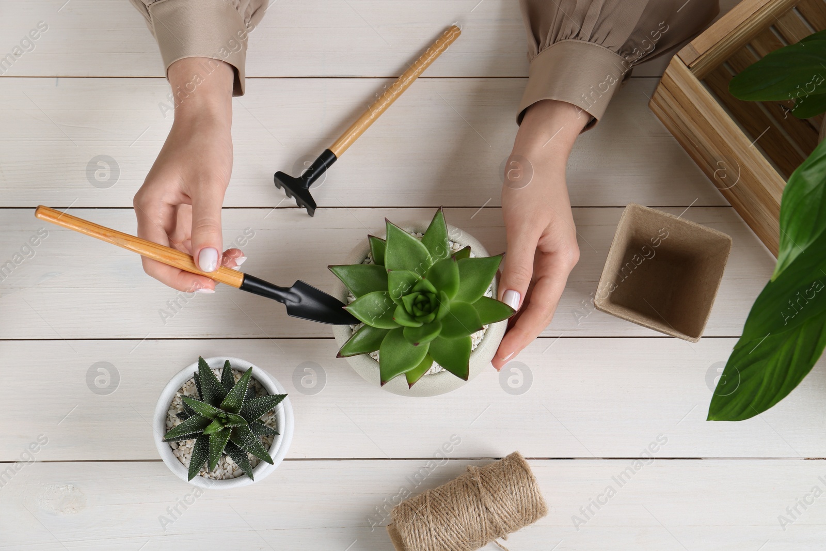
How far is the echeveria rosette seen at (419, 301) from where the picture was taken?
approx. 34.3 cm

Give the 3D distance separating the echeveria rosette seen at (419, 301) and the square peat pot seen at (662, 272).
approx. 23.8 cm

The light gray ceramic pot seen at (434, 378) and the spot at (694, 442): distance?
approx. 23.3 cm

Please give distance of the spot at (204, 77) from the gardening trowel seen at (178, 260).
approx. 15.0 cm

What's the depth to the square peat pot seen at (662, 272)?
approx. 48.8 cm

